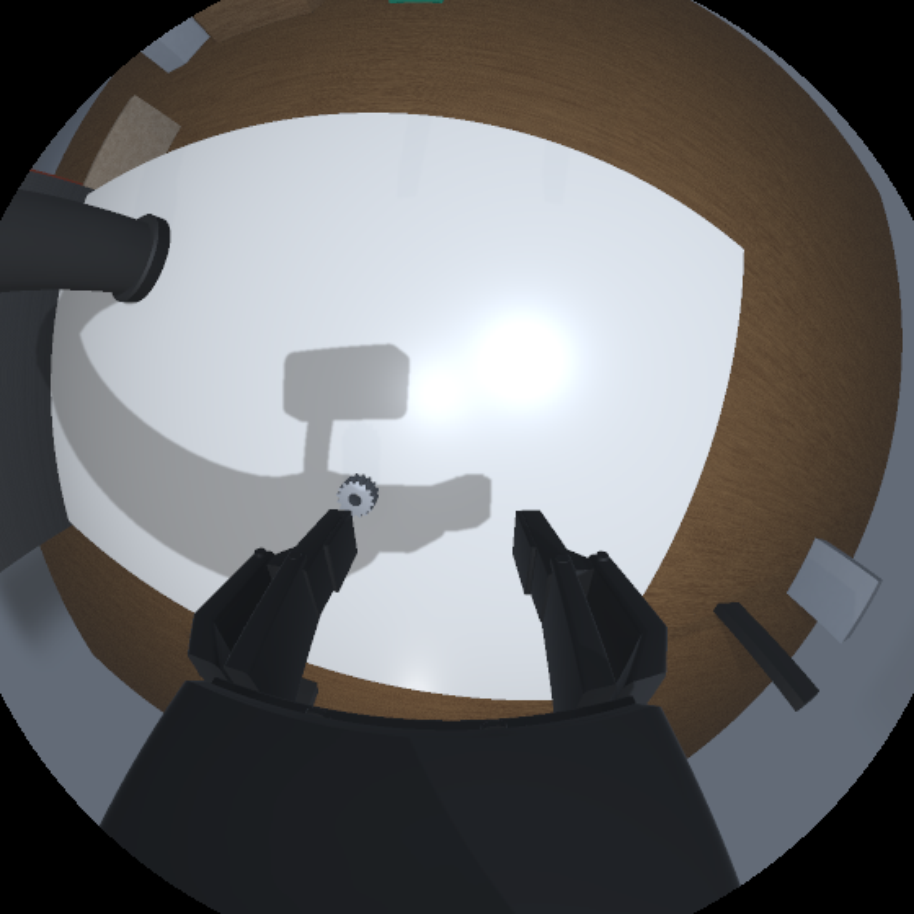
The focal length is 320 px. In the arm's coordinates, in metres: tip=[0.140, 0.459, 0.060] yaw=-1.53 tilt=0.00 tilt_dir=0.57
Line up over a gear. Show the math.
Gear: pixel (354, 501)
Going straight down, the gripper lands at: (440, 477)
Gap right in the image ≈ -0.060 m
Gap up in the image ≈ -0.015 m
Image right, in the arm's axes = (cos(yaw), sin(yaw)) = (cos(-1.53), sin(-1.53)) = (0.041, -0.999)
Image up, in the arm's axes = (-sin(yaw), cos(yaw)) = (0.999, 0.041)
Move = gap right × image right + gap up × image up = -0.060 × (0.041, -0.999) + (-0.015) × (0.999, 0.041) = (-0.017, 0.059) m
Goal = tip + move = (0.140, 0.459) + (-0.017, 0.059) = (0.123, 0.518) m
Length of the move = √((-0.017)² + 0.059²) = 0.061 m
Lined up already (within 0.02 m)? 0.061 ≥ 0.02, so no
